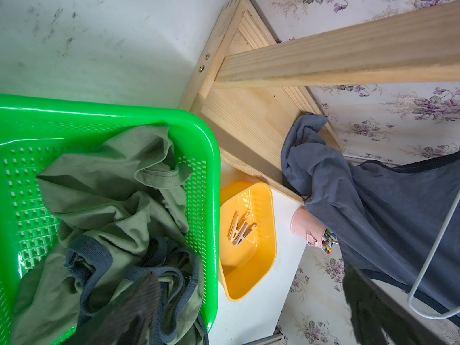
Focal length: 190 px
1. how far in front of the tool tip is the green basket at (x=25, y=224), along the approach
The green basket at (x=25, y=224) is 11.4 cm ahead.
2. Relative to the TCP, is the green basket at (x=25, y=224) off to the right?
no
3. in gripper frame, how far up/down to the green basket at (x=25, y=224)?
It's 6.9 cm down.
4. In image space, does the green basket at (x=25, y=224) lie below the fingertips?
No.
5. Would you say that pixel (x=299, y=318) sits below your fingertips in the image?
Yes.
